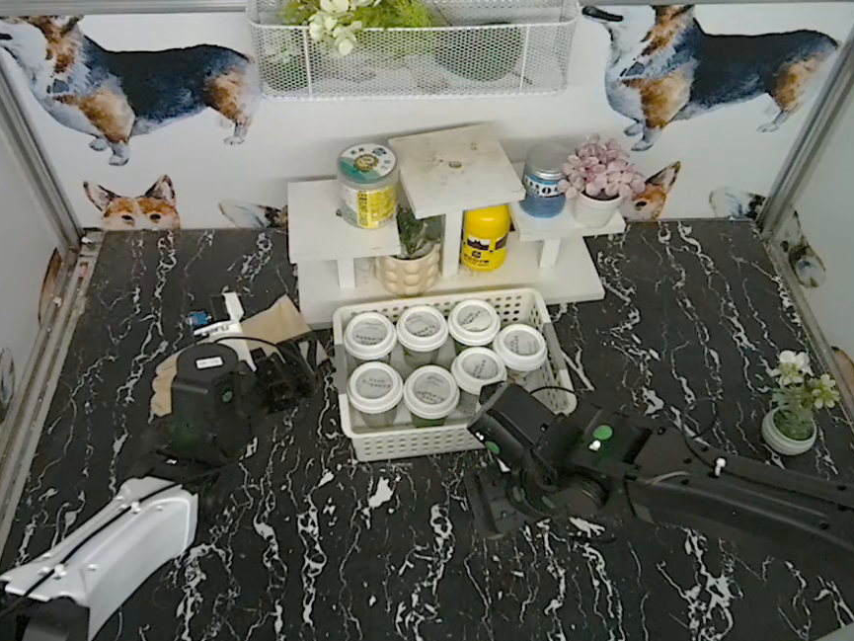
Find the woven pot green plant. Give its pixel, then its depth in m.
(414, 268), 1.077 m
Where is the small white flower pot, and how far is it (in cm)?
(790, 428), 94.2 cm
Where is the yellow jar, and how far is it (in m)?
(486, 228), 1.086 m
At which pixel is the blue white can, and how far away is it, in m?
(542, 196), 1.001 m
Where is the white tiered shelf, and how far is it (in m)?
(462, 230), 1.087 m
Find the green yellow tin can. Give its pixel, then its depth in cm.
(368, 172), 96.5 cm
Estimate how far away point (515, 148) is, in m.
1.013
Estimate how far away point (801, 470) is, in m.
0.960
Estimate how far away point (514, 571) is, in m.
0.876
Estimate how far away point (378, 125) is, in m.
1.117
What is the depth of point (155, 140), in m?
1.136
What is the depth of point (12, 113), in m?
1.055
